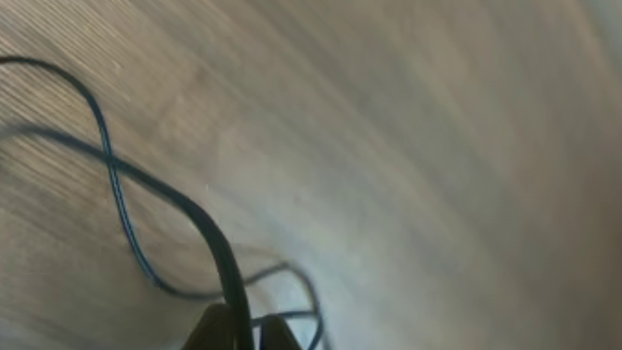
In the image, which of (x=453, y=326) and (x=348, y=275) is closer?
(x=348, y=275)

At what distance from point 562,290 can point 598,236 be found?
2.96 inches

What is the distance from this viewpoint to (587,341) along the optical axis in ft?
2.15

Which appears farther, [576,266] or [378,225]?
[576,266]

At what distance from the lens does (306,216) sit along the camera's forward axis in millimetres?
388

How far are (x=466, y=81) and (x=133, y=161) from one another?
272 millimetres

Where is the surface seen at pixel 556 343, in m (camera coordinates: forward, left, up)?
(0.615, -0.235, -0.162)

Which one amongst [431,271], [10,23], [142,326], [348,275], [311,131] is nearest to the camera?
[10,23]

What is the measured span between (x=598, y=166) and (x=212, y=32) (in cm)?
44.8

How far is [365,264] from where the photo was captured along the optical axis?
1.410 feet

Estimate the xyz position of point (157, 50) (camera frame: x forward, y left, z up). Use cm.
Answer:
(30.5, 8.1, 6.5)

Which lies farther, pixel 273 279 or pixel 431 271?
pixel 431 271

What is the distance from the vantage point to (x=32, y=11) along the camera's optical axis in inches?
10.31

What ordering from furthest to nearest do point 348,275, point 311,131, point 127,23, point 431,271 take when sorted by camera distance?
point 431,271 → point 348,275 → point 311,131 → point 127,23

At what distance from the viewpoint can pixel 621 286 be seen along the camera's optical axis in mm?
680

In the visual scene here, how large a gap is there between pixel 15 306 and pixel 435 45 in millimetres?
323

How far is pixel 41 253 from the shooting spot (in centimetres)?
28.5

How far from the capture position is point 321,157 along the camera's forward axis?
0.39 metres

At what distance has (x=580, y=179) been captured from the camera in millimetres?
595

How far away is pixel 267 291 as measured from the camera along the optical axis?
37.9cm

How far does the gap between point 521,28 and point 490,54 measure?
4.5 centimetres

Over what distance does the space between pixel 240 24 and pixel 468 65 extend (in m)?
0.21

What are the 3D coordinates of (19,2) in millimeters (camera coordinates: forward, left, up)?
(258, 134, 79)
